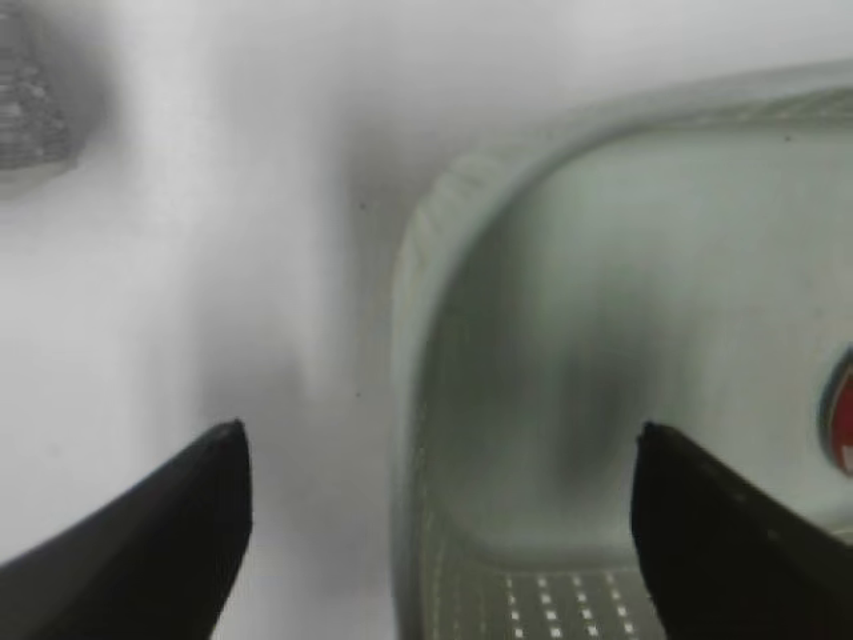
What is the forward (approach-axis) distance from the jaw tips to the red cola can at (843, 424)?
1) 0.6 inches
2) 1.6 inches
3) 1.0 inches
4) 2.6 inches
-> 4) 2.6 inches
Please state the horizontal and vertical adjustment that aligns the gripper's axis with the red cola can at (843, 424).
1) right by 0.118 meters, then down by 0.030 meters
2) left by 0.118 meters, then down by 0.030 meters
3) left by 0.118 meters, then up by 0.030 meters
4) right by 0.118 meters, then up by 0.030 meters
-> 1) right by 0.118 meters, then down by 0.030 meters
